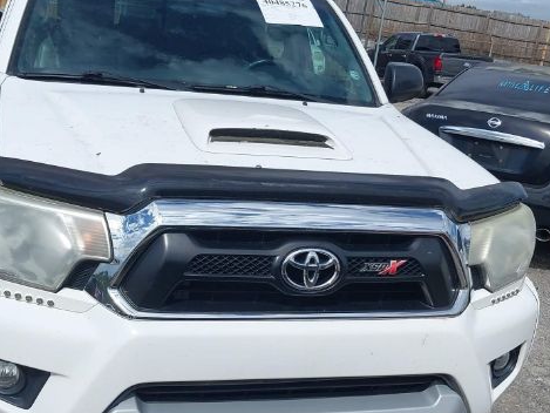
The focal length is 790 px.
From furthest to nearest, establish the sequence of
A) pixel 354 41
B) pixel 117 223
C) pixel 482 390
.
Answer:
pixel 354 41
pixel 482 390
pixel 117 223

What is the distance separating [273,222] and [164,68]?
1.48m

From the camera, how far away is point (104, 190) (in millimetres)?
2171

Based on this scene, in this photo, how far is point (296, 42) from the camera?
391 cm

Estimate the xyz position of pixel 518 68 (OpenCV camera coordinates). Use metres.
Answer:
(2.26, -1.28, 7.52)

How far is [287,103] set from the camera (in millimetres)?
3429

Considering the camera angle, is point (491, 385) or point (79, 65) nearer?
point (491, 385)

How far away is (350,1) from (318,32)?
2317 centimetres

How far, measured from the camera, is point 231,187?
2.23 meters

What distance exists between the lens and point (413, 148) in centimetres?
305

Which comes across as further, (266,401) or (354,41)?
(354,41)

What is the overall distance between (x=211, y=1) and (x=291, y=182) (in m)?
1.88

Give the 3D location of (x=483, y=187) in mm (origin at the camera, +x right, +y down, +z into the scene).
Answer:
(723, -66, 2779)

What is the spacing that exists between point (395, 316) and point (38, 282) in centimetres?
106

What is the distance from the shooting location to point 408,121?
3.67 meters

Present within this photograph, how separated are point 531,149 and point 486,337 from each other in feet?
12.3

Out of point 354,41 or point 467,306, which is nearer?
point 467,306

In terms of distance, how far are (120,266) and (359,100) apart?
194 centimetres

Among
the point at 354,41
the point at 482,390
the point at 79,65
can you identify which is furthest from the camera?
the point at 354,41

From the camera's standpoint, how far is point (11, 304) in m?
2.19

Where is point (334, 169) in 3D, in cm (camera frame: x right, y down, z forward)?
(19, -12, 255)

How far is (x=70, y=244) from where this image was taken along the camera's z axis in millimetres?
2171

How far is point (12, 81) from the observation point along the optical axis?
3208mm
